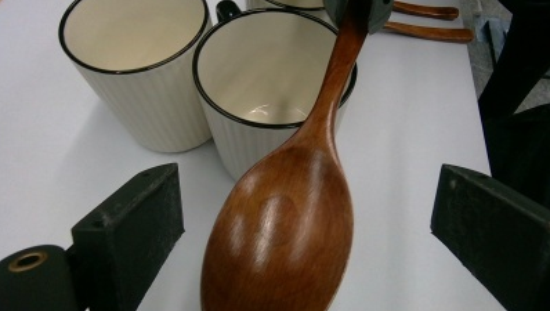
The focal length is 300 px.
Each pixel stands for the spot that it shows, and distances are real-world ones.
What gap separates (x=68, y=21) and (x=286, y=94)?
150 millimetres

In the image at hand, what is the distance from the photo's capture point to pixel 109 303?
63 mm

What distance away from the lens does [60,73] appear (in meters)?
0.288

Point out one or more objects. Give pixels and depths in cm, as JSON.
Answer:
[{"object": "cream mug", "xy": [264, 82], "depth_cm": 23.1}]

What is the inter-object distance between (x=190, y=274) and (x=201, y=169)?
0.256ft

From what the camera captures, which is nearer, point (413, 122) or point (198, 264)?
point (198, 264)

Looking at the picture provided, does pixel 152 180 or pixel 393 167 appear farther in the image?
pixel 393 167

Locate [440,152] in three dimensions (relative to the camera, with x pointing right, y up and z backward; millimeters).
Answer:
(138, 2, -247)

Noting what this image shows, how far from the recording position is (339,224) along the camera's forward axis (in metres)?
0.095

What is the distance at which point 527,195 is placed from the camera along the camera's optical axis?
0.954 ft

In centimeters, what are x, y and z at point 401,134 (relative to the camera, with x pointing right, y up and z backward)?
(10.9, 1.8, -25.5)

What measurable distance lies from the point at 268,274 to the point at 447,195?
5.3 cm

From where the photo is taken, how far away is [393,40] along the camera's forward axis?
1.018ft

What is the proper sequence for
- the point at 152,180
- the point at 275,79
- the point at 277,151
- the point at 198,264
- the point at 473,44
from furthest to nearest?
the point at 473,44 → the point at 275,79 → the point at 198,264 → the point at 277,151 → the point at 152,180

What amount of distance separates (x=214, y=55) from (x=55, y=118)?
0.576ft

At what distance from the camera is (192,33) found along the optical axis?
22.3cm

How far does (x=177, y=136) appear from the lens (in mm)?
220

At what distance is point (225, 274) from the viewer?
0.088 meters
